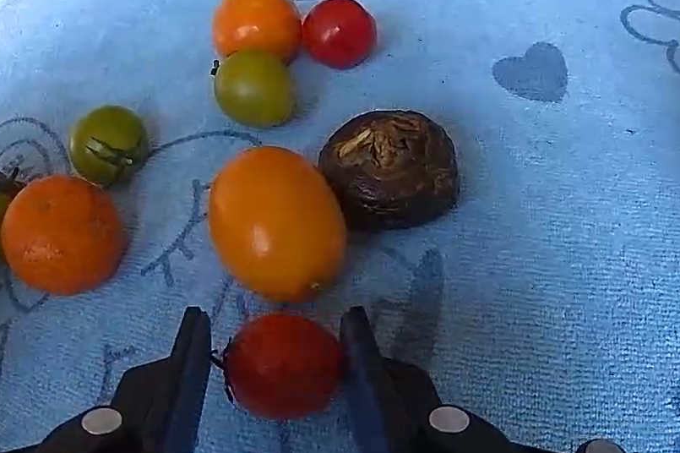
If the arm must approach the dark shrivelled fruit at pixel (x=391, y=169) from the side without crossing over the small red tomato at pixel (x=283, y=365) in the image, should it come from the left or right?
right
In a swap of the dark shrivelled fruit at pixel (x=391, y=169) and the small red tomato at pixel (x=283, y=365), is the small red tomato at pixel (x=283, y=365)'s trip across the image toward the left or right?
right
